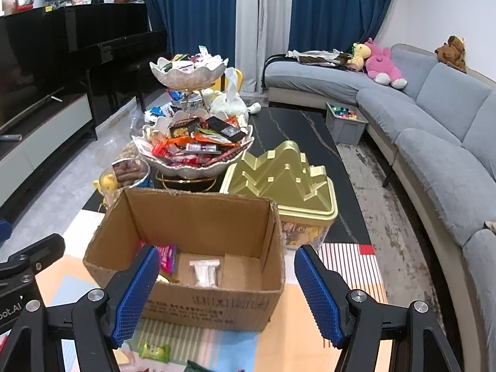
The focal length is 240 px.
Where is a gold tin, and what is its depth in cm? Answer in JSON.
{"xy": [281, 183], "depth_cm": 37.1}
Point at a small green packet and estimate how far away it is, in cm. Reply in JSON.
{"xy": [155, 351], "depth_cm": 26.9}
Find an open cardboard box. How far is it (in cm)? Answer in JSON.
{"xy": [208, 306], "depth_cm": 24.7}
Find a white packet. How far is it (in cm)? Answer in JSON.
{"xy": [205, 272], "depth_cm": 36.9}
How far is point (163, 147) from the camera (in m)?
0.513
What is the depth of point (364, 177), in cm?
127.6
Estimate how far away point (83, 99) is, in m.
1.382
